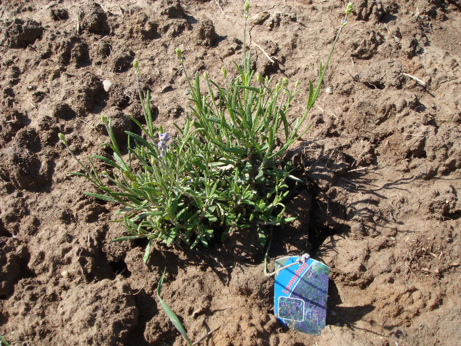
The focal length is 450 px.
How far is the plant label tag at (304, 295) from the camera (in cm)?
61.4
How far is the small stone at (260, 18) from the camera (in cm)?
100.1
